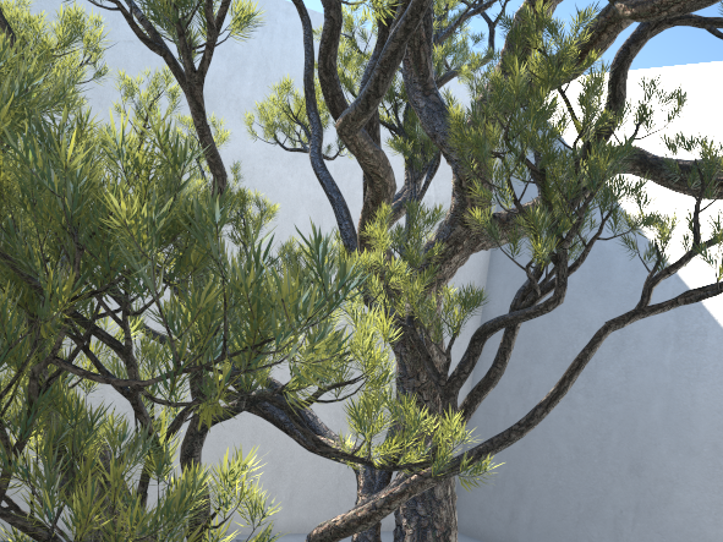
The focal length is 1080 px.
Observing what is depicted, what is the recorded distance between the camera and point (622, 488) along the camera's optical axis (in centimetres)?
569

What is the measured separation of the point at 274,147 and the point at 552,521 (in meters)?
2.56

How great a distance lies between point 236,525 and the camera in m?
5.56

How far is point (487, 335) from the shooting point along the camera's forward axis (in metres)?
1.80

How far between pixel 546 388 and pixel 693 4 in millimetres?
4728

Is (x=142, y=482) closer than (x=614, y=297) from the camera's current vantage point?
Yes

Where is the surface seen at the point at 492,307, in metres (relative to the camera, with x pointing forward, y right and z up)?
(6.56, 0.79, -0.22)

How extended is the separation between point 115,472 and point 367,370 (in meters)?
0.50

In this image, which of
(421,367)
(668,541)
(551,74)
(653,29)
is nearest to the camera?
(551,74)

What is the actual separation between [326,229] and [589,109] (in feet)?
13.4

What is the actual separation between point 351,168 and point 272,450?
1.58 meters

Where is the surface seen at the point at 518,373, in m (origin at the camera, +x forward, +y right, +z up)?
(6.34, 0.91, -0.60)

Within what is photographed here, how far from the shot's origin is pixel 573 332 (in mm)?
6076

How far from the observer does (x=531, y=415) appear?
70.5 inches

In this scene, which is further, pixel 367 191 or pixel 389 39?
pixel 367 191

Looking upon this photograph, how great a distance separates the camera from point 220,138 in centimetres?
296

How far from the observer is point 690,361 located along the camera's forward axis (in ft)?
18.0

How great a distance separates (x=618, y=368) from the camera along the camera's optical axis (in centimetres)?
581

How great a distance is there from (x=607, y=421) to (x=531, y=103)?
4.39 metres

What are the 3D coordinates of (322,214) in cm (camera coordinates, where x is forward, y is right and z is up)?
(579, -21, 30)

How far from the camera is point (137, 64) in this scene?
5052mm

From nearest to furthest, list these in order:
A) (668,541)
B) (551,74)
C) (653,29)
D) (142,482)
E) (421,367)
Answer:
(142,482), (551,74), (653,29), (421,367), (668,541)

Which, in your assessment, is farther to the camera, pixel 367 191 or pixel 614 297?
pixel 614 297
